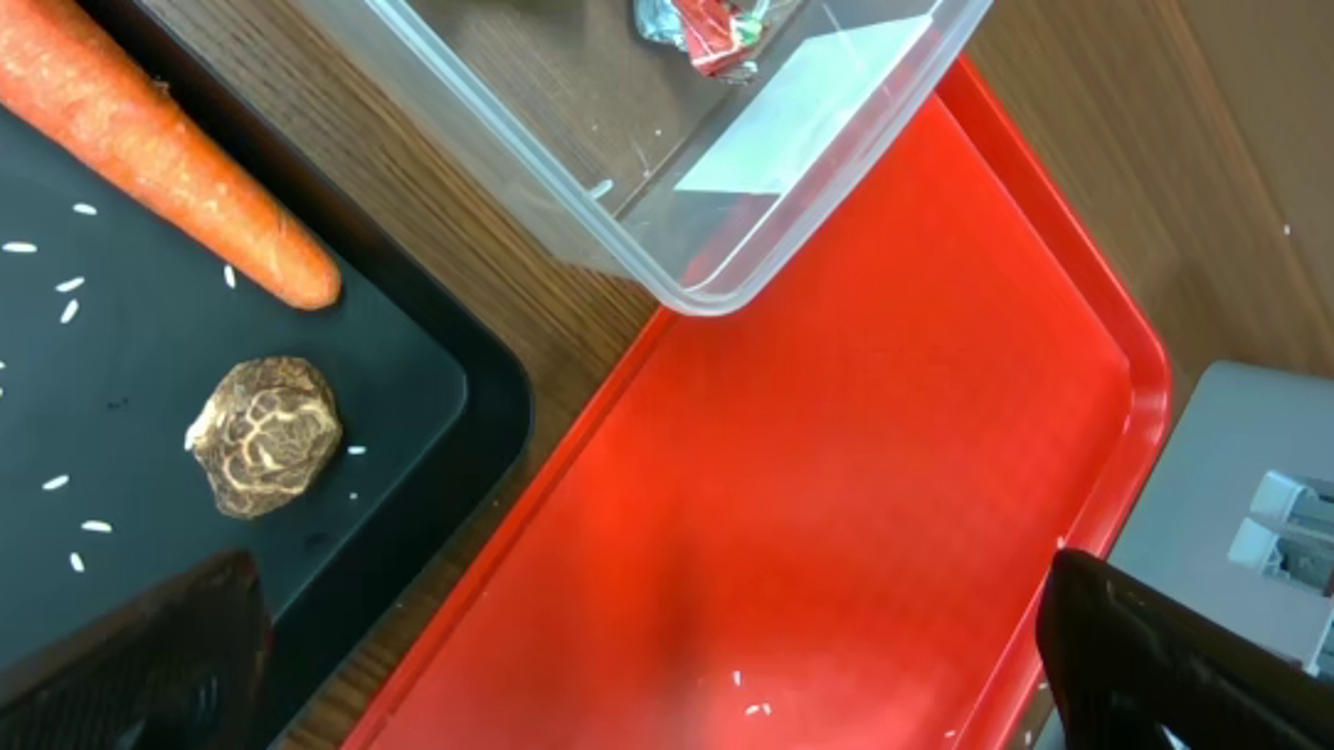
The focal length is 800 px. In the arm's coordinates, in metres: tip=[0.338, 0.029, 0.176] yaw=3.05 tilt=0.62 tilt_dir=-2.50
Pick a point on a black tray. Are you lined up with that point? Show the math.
Black tray: pixel (107, 378)
Where the gripper would land, going straight down: (389, 381)
Error right in the picture ≈ -0.077 m
Error up in the picture ≈ 0.006 m
Picture right, in the arm's axes = (cos(yaw), sin(yaw)) = (cos(3.05), sin(3.05)) = (-0.996, 0.091)
Picture up, in the arm's axes = (-sin(yaw), cos(yaw)) = (-0.091, -0.996)
Move = error right · picture right + error up · picture up = -0.077 · (-0.996, 0.091) + 0.006 · (-0.091, -0.996) = (0.076, -0.013) m
Goal = tip + move = (0.338, 0.029) + (0.076, -0.013) = (0.414, 0.016) m
Length of the move = √(0.076² + (-0.013)²) = 0.077 m
Lined up (within 0.02 m)? 0.077 ≥ 0.02, so no
